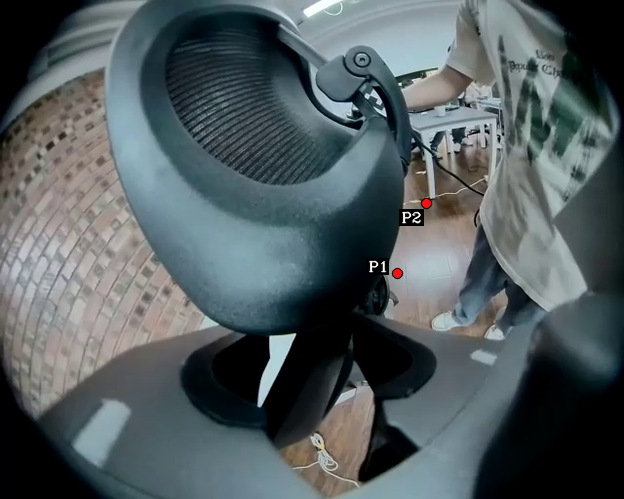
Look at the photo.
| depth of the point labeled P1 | 105.6 cm |
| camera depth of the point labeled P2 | 126.1 cm |
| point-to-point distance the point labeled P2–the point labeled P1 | 86.6 cm |
